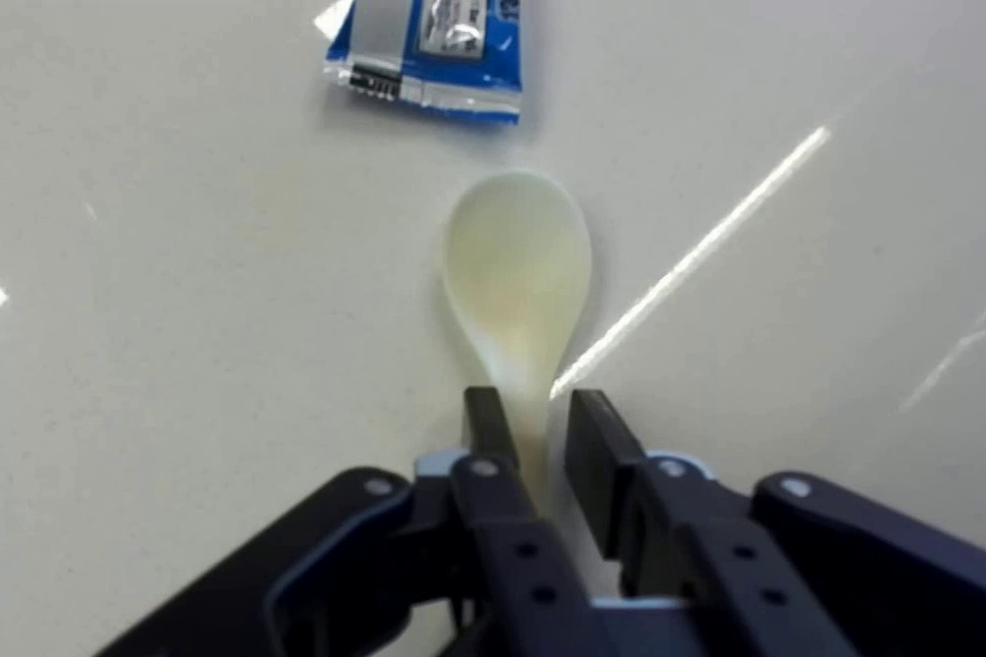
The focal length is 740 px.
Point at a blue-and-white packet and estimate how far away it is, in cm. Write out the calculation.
Pixel: (424, 53)
Edge pixels: (325, 61), (520, 61)
Size in the image = 520 − 325 = 195 px
Actual size ≈ 4.9 cm
Depth = focal length × actual size / size in the image = 740 × 4.9 / 195 = 18.6 cm
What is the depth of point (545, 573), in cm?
9.2
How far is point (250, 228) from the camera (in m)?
0.18
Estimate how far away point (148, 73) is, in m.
0.19
